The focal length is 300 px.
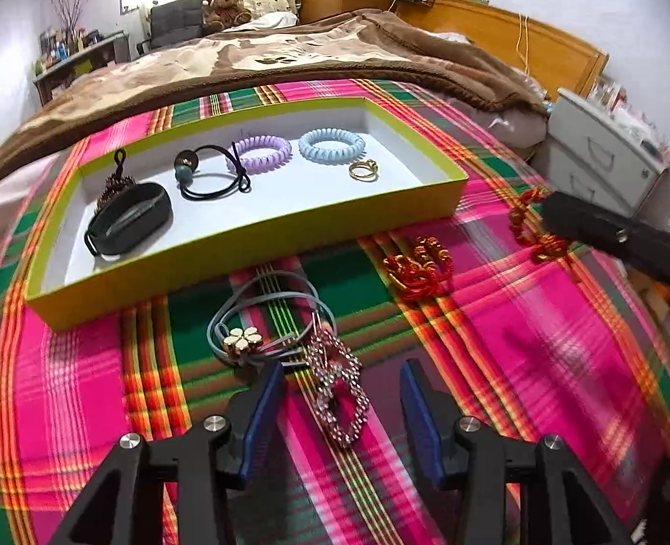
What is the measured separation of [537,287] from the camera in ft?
0.54

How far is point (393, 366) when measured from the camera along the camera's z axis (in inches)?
5.08

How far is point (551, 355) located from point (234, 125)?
0.29 meters

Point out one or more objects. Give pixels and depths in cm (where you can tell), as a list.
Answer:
- brown blanket (296, 59): 76.0 cm
- red knotted cord (532, 227)
- black band (129, 222)
- yellow-green tray (267, 224): 13.6 cm
- gold ring (364, 170)
- flower charm (243, 338): 11.6 cm

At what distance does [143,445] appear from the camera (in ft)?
0.20

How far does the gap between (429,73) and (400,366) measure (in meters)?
0.66

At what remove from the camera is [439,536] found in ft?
0.26

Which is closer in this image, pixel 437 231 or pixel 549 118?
pixel 437 231

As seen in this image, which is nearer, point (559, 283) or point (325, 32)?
point (559, 283)

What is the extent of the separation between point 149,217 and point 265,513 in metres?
0.17

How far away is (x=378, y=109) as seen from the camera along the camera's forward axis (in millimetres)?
241

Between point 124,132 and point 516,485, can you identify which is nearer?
point 516,485

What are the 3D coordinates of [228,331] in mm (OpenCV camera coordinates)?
(-50, 27, 132)

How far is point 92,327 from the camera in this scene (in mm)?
124

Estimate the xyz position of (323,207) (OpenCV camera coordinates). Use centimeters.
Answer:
(-0.6, -3.1, 14.2)

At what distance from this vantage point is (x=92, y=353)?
0.12 meters

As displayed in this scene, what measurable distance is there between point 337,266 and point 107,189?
185mm

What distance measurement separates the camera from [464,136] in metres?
0.29
